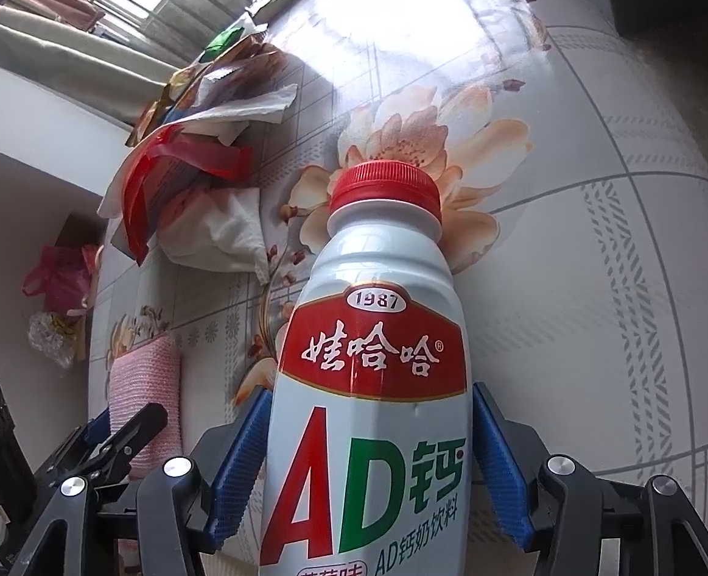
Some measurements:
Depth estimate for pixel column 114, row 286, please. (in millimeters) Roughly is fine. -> 410mm
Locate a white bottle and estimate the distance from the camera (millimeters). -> column 366, row 448, 75mm
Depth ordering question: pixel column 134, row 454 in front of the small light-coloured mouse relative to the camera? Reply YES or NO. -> No small light-coloured mouse in view, so I can't say.
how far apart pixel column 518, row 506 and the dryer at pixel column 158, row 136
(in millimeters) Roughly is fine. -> I don't see the dryer anywhere in the frame.
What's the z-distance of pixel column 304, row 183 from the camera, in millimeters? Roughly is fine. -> 214mm
